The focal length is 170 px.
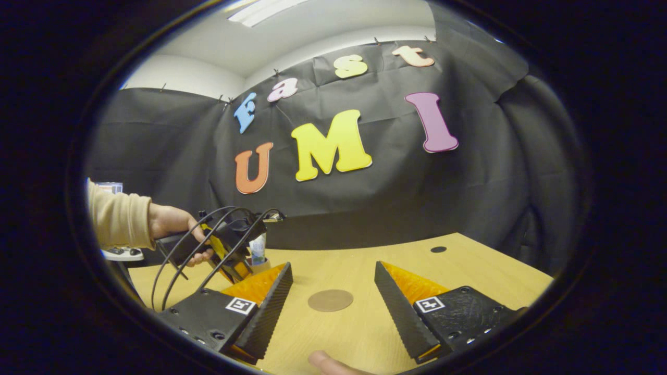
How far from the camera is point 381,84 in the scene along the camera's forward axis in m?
0.618

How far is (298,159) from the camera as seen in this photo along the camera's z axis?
0.759 metres

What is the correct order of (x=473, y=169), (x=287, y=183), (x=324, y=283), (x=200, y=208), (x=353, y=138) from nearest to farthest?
(x=324, y=283), (x=473, y=169), (x=353, y=138), (x=287, y=183), (x=200, y=208)

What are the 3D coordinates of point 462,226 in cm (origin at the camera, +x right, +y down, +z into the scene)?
(46.9, 14.3, 46.6)

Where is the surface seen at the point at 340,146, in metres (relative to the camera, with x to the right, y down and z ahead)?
(0.024, -0.216, 0.669)

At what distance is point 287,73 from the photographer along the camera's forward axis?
0.878 meters

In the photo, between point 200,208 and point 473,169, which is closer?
point 473,169

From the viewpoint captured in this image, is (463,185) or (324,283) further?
(463,185)

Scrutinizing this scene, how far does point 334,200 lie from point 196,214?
3.379 ft

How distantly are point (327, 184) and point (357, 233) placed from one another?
25.0 centimetres

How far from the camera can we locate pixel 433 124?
0.489 metres

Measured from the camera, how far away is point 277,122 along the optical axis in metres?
0.857

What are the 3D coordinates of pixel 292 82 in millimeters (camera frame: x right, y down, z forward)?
(-284, -831, 853)

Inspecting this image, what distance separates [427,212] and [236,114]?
146.3 cm

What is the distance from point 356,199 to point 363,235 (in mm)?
161

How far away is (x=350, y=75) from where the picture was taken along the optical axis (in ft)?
2.261

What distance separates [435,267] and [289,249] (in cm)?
61.3

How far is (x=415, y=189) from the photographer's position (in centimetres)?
53.3

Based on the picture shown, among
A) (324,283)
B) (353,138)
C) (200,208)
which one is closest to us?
(324,283)

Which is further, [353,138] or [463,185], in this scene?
[353,138]

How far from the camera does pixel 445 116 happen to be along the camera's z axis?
47.1cm

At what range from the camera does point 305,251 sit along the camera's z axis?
0.669 meters

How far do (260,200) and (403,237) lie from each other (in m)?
0.711
